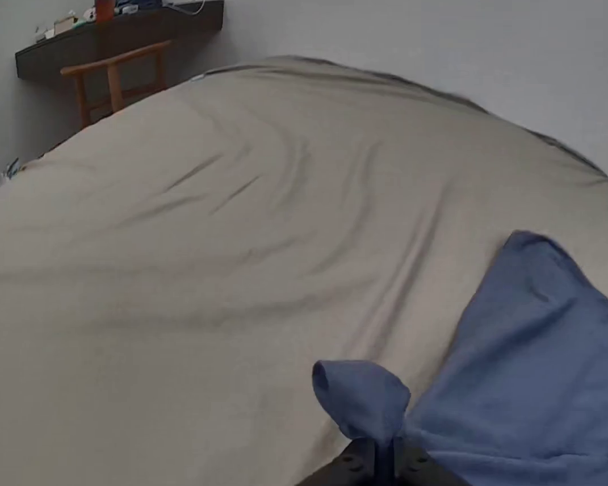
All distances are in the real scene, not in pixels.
Question: how far is it the spot at pixel (334, 241) to the spot at pixel (340, 47)
No need to be exact. Answer in a sentence.
Answer: The distance is about 1.03 m.

Question: Of the spot at pixel (292, 463) and the spot at pixel (398, 177), which sits deeper in the scene? Answer in a sentence.
Answer: That would be the spot at pixel (398, 177).

Question: If I'm looking through this camera, how far away is the spot at pixel (223, 145)? No need to be exact. Tell me briefly.
Answer: Roughly 0.54 m from the viewpoint.

Question: distance from camera to the spot at pixel (340, 47)? No need to be exact. Tell me briefly.
Answer: Close to 1.09 m.

Question: Please report the distance between the lens and the spot at pixel (364, 350). No need to be exact. Tell me briefly.
Answer: Depth: 0.27 m.

